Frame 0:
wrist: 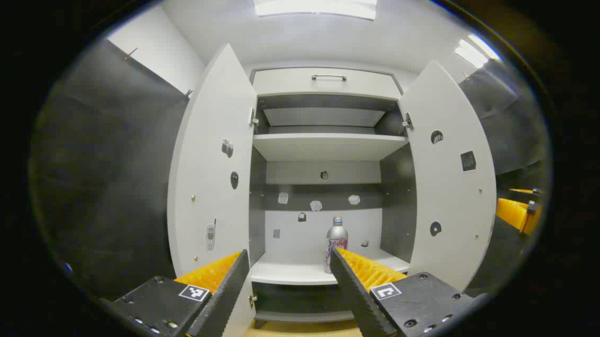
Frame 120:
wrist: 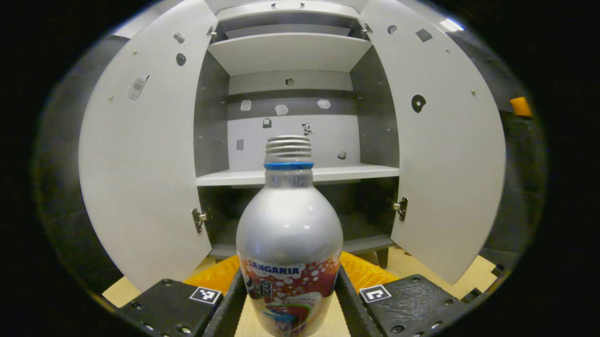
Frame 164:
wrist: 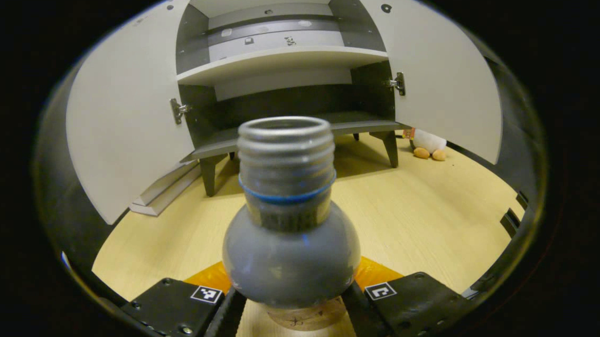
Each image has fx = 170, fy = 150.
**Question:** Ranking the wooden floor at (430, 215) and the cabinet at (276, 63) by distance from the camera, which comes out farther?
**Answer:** Looks like the cabinet.

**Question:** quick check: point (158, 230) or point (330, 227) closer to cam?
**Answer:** Point (330, 227) is in front.

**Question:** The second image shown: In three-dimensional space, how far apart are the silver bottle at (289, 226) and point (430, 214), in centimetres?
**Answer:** Looks like 28.1 centimeters.

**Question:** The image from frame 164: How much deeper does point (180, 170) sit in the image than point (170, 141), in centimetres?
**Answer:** I'd say 17.6 centimeters.

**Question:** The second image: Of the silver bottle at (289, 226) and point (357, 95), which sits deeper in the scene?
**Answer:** Point (357, 95), by depth.

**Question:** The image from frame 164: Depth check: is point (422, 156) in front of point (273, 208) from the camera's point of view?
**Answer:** no

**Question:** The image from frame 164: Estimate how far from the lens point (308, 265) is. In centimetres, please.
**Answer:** I'd estimate 6.1 centimeters.

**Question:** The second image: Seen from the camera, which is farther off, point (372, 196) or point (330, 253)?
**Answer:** Point (372, 196) is the farther one.

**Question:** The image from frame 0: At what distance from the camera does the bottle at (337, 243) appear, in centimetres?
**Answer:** The depth is 38.4 centimeters.

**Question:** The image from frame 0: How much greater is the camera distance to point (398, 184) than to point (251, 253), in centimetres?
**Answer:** About 7.6 centimeters further away.

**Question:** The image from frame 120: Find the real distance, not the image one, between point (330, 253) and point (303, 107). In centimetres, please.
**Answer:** I get 57.8 centimeters.

